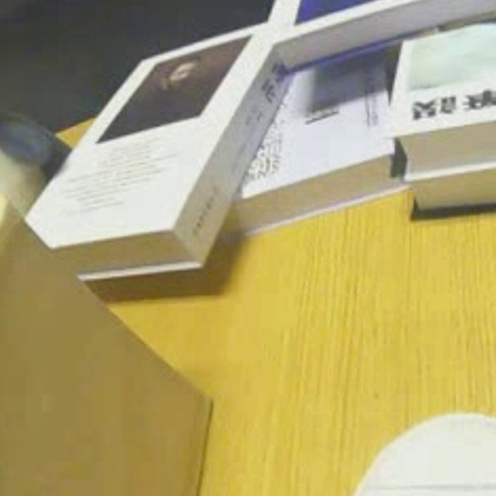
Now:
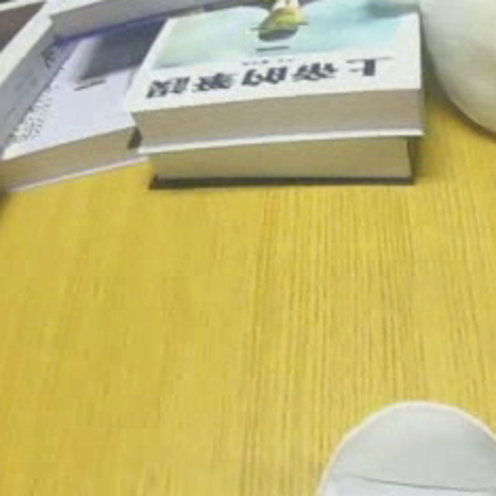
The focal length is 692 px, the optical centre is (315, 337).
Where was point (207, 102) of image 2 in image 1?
[480, 120]
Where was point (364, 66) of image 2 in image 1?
out of view
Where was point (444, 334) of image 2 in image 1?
out of view
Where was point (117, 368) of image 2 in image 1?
[417, 410]
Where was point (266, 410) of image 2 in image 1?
out of view
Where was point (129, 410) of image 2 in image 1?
hidden
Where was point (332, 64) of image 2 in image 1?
out of view
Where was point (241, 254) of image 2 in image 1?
out of view
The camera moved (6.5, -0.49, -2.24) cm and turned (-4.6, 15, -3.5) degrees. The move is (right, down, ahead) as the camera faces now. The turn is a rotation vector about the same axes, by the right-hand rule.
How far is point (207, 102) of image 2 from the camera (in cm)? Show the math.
Same point in image 1: (480, 120)
Lens distortion: too large to triangulate
Depth ≈ 34.9 cm
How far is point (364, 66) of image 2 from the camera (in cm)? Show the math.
Same point in image 1: out of view, so can't triangulate
Depth ≈ 34.1 cm
